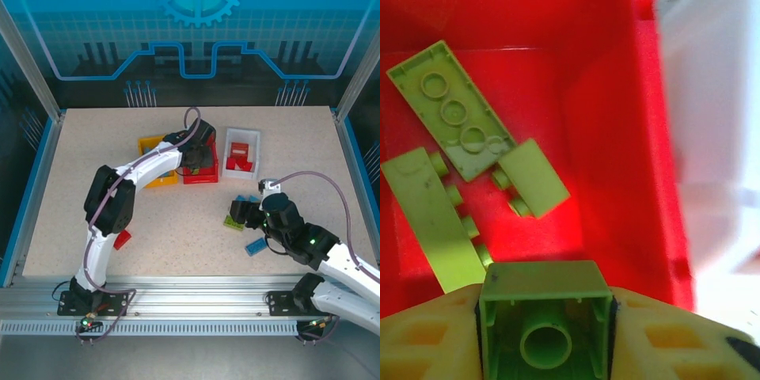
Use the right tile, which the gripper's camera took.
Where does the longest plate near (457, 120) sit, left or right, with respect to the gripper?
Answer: Should be left.
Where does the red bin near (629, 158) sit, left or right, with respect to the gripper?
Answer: Should be right.
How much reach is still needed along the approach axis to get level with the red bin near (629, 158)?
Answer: About 4.3 centimetres along the axis.
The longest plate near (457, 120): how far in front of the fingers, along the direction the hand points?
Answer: 8.2 centimetres in the pointing direction.
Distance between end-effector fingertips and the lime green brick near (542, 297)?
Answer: The lime green brick near (542, 297) is 1.9 centimetres away.
